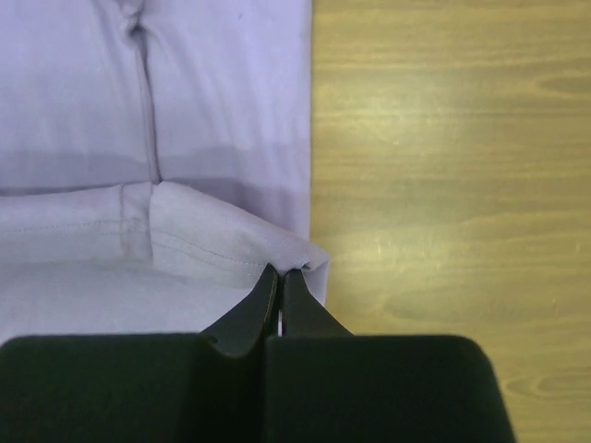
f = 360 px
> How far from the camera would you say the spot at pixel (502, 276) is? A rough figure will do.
The depth is 24 centimetres.
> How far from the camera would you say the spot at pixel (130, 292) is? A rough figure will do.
The depth is 23 centimetres.
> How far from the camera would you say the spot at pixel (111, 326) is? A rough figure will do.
The depth is 23 centimetres.
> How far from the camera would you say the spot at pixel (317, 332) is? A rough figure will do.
The depth is 8 centimetres.
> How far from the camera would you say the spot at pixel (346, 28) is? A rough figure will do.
The depth is 20 centimetres.
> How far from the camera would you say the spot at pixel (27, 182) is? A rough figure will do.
The depth is 22 centimetres.
